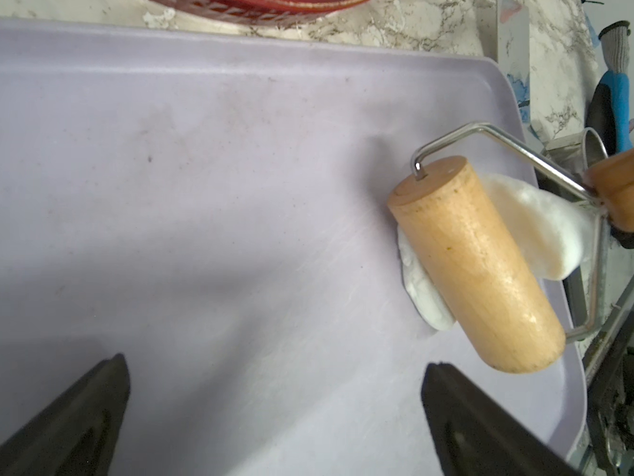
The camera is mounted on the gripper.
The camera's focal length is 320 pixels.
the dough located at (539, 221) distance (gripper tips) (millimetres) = 138
